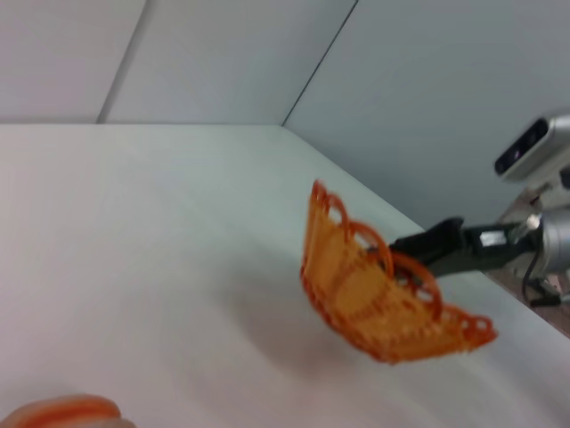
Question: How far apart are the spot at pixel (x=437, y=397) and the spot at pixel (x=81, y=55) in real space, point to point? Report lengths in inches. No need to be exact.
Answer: About 15 in apart.

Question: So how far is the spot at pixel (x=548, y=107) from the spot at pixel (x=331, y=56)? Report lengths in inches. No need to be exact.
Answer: Close to 12 in.

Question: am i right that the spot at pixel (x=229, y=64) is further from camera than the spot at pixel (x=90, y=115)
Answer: Yes

